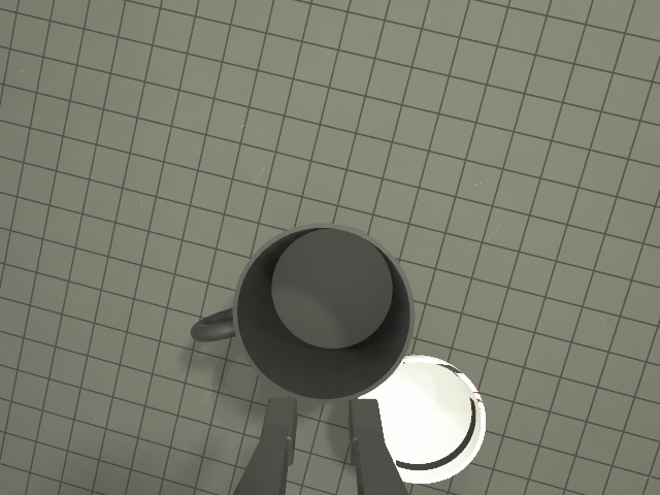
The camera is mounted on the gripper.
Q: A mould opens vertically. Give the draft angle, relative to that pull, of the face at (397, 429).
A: 36 deg
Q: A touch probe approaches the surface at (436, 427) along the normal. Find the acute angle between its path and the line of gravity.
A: 55 deg
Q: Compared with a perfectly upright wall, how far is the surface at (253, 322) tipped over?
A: 1 deg
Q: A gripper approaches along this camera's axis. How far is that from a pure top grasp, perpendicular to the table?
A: 5 deg
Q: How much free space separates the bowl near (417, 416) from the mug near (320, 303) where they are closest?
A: 0.7 cm
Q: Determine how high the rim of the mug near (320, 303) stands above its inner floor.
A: 7.9 cm
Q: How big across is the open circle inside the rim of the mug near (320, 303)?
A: 9.2 cm
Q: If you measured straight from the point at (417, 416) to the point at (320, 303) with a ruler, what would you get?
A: 10.9 cm
